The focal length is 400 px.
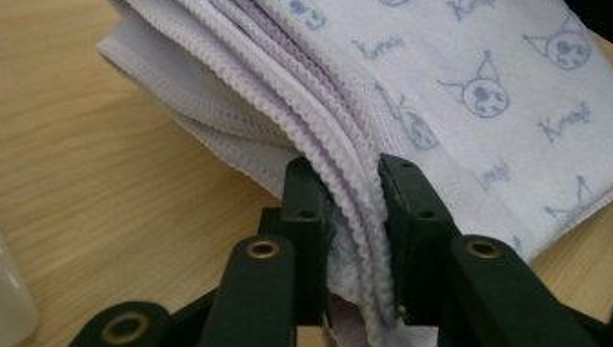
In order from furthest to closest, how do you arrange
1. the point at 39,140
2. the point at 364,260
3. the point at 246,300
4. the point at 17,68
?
the point at 17,68 → the point at 39,140 → the point at 364,260 → the point at 246,300

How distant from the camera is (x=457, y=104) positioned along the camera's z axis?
16.6 centimetres

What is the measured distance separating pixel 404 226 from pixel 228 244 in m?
0.108

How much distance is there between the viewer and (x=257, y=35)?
0.105 m

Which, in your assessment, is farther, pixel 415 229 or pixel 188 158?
pixel 188 158

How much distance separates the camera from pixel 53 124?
0.622ft

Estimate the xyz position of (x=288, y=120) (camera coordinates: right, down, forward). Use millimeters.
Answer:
(-4, -12, 93)

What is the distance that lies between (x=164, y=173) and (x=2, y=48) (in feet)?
0.397

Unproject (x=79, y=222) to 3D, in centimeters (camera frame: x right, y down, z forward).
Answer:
(-9.5, 2.1, 16.5)

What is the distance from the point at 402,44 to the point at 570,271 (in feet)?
0.462

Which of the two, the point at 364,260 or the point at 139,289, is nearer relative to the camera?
the point at 364,260

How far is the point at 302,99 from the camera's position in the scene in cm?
9.4

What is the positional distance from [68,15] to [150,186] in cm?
13.4

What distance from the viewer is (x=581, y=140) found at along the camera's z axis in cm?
17.7

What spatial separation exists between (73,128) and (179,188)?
6.2 cm

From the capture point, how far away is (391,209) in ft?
0.288

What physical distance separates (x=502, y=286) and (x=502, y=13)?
16.5cm

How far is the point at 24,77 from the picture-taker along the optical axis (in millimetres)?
202

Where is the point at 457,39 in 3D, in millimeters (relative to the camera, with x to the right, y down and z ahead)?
(67, -59, 172)

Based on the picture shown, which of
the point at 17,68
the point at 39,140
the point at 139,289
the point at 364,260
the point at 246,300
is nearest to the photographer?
the point at 246,300

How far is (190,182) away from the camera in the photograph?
0.606ft

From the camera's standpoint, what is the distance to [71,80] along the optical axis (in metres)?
0.206

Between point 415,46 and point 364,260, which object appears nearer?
point 364,260
